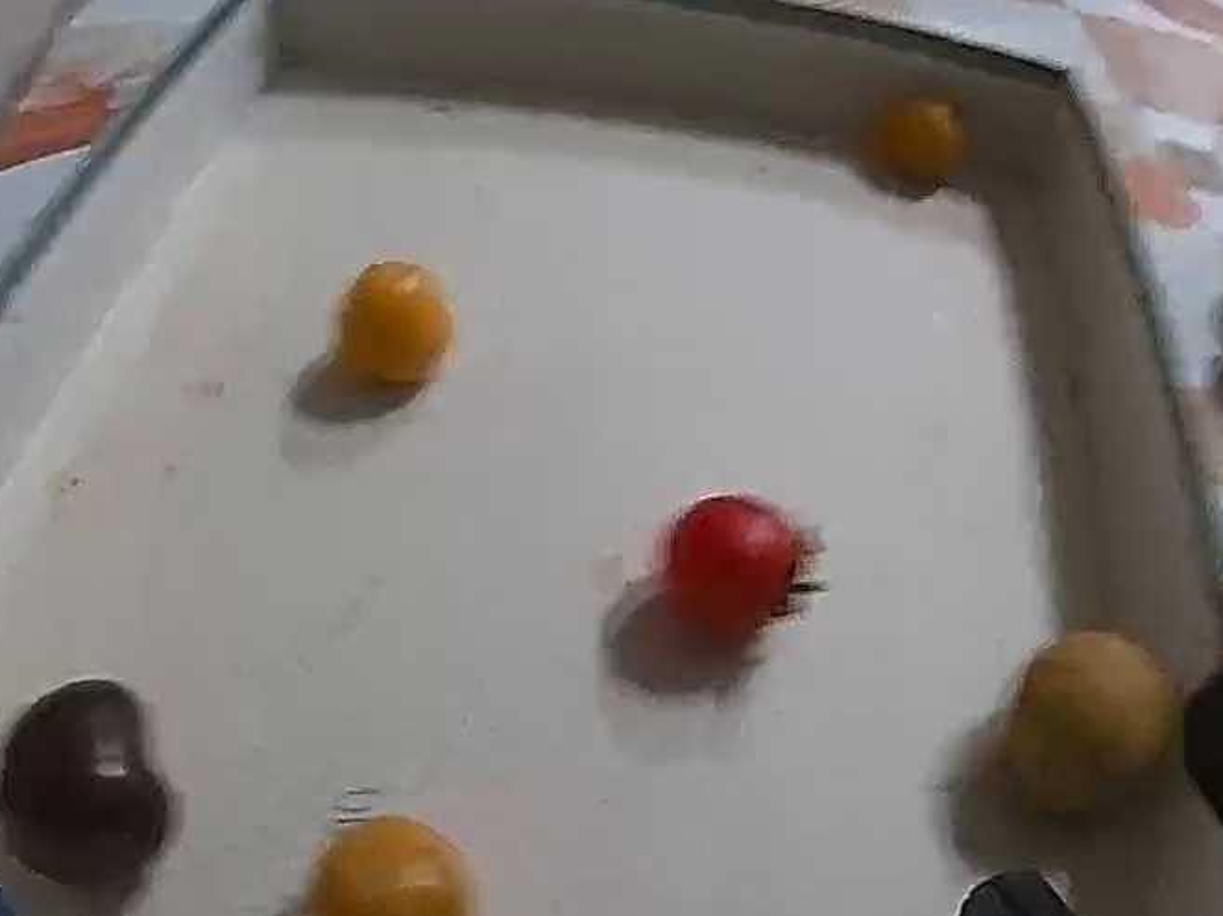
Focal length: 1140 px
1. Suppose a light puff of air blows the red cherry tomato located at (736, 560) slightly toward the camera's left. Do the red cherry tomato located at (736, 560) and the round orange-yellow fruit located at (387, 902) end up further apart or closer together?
Closer together
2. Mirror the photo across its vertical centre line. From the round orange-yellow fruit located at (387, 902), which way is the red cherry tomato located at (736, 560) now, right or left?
Left
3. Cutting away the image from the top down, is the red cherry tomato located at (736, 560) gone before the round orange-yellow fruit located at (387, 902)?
Yes
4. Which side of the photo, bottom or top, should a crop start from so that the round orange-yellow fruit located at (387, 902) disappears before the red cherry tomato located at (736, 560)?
Bottom
